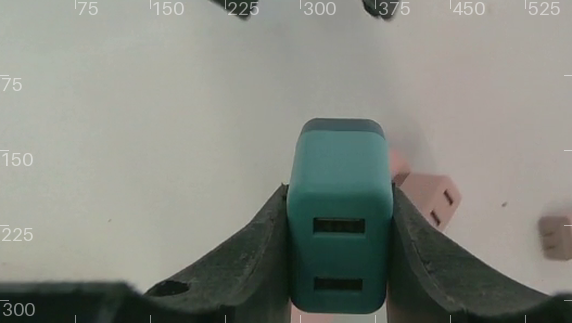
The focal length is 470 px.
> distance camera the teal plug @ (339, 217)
5 inches
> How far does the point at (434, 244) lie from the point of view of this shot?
4 inches
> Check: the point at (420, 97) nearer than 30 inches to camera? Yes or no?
Yes
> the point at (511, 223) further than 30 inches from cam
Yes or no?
No
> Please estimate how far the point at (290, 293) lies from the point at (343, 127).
2 inches
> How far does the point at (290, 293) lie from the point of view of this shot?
4 inches
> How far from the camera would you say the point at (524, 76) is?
18 inches
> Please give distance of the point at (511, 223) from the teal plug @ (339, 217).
15 inches
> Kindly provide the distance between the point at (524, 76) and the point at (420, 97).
6 inches
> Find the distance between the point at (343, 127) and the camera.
6 inches
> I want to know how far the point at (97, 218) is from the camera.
11 inches
